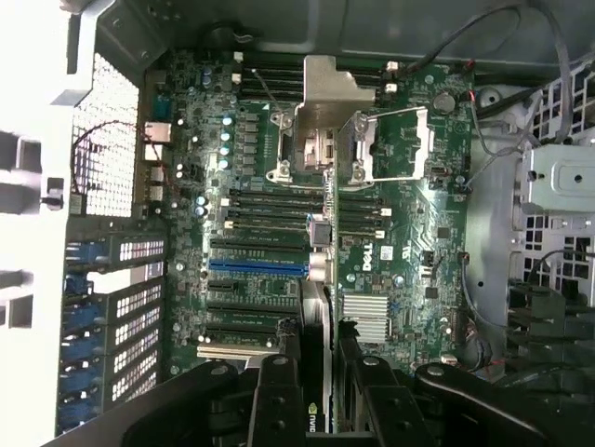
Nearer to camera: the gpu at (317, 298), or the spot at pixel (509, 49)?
The gpu at (317, 298).
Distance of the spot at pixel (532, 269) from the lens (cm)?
32.6 cm.
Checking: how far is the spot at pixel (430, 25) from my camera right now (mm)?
292 mm.
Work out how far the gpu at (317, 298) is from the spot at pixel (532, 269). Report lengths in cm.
27.3 cm.
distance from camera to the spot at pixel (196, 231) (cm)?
35.4 cm.
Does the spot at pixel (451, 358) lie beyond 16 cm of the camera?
Yes.
